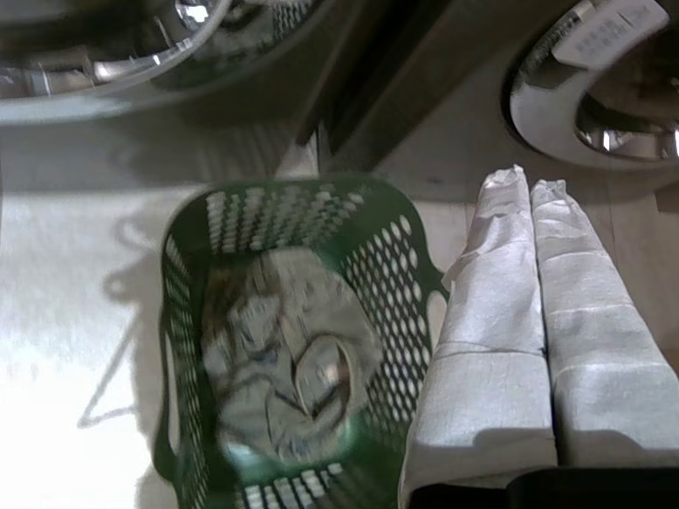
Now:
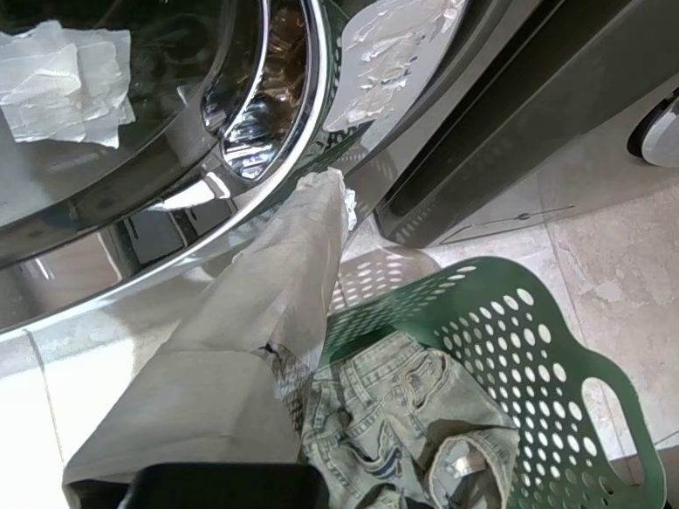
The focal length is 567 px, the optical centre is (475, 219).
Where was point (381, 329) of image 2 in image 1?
[295, 243]
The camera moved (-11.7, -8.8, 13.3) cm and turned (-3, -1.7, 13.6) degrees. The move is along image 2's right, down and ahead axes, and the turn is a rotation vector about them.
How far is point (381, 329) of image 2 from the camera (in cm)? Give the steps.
In image 1: (295, 243)
Lens distortion: small
Corrected for the turn = (295, 243) rotated by (3, 1.7, -13.6) degrees = (321, 253)
Disparity in y = 253 - 329 = -76 px
Pixels from centre = 253 - 219 = 34 px
Depth = (focal length * move down - pixels from centre * move ahead) / disparity = (567 * (-8.8) - 34 * 13.3) / (-76) = (-4989.6 - 452.2) / (-76) = -5441.8 / (-76) = 71.6 cm
